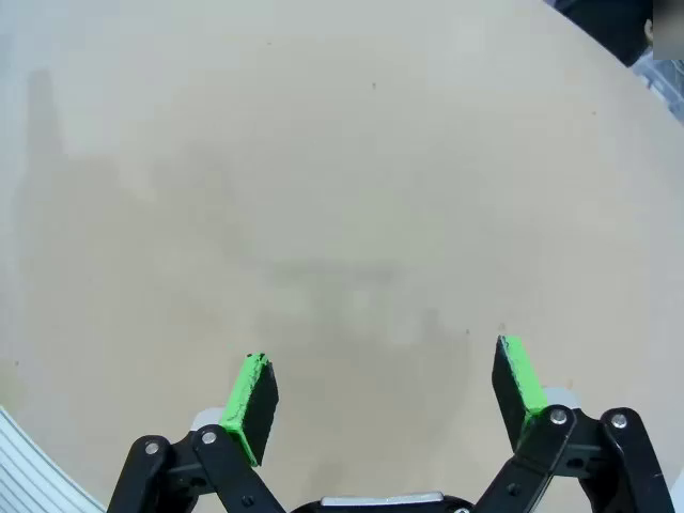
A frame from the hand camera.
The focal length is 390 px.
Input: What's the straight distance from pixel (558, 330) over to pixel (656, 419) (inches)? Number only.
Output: 7
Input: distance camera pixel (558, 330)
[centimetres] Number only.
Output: 27
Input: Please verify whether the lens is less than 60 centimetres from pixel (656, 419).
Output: yep
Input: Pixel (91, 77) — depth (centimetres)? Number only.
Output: 25
